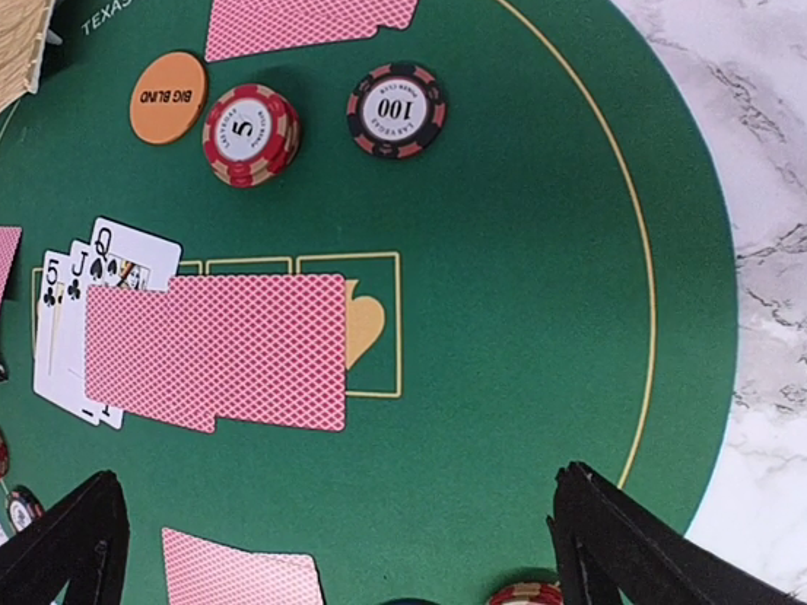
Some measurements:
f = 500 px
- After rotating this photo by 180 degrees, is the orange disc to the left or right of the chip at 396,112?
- Right
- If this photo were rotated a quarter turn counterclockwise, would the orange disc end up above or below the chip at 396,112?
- Below
